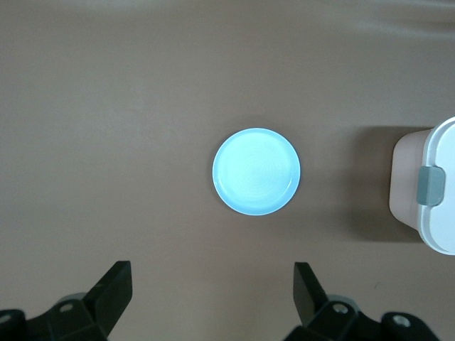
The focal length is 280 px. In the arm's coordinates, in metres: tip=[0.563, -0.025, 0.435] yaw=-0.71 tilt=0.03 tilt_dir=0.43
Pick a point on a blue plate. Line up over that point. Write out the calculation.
Blue plate: pixel (257, 165)
Spot straight below the gripper: (222, 191)
Error right in the image ≈ 0.076 m
Error up in the image ≈ 0.055 m
Image right, in the arm's axes = (cos(yaw), sin(yaw)) = (cos(-0.71), sin(-0.71)) = (0.758, -0.652)
Image up, in the arm's axes = (-sin(yaw), cos(yaw)) = (0.652, 0.758)
Move = error right × image right + error up × image up = 0.076 × (0.758, -0.652) + 0.055 × (0.652, 0.758) = (0.093, -0.008) m
Goal = tip + move = (0.563, -0.025) + (0.093, -0.008) = (0.656, -0.033) m
Length of the move = √(0.093² + (-0.008)²) = 0.093 m
Already lined up (within 0.02 m)? 0.093 ≥ 0.02, so no
